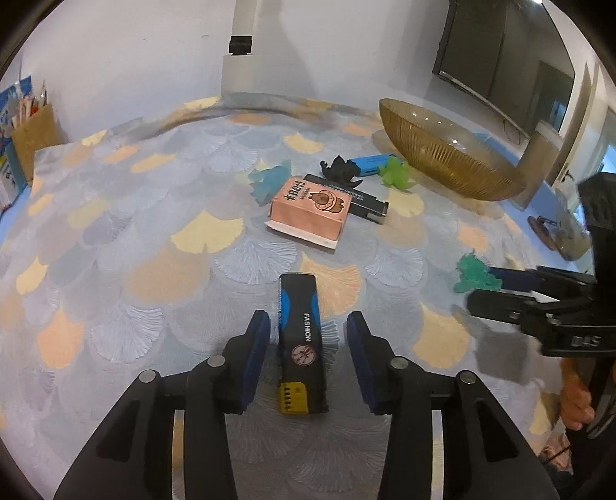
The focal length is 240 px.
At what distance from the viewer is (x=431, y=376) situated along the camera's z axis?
7.0 cm

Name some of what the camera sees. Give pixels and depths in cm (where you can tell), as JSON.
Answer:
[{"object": "pale blue dinosaur", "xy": [270, 181], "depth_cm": 19.4}, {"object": "dark screen", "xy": [501, 50]}, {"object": "pink box", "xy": [310, 210], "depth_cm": 16.9}, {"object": "white post", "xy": [240, 75], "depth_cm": 24.5}, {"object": "black lighter", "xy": [362, 196], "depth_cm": 20.2}, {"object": "fan-patterned cloth", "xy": [154, 231], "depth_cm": 15.9}]

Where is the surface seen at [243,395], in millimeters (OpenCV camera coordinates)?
(-20, 45, 66)

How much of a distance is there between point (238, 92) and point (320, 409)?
0.361m

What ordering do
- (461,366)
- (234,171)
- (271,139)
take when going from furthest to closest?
1. (271,139)
2. (234,171)
3. (461,366)

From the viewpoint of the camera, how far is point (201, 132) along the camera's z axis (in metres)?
0.243

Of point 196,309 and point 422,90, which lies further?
point 422,90

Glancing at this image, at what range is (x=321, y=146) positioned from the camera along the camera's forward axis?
0.284 metres

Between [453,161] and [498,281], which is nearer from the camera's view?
[498,281]

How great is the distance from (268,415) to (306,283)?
79 millimetres

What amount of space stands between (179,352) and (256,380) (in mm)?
55

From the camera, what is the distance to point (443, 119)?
1.128 ft

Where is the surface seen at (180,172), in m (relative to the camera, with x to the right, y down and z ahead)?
(-0.128, -0.088, 0.207)

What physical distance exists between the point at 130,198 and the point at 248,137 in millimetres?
151

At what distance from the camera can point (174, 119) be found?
0.245 m

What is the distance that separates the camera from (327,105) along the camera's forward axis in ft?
1.137

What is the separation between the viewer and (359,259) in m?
0.170

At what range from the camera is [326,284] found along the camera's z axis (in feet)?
0.503
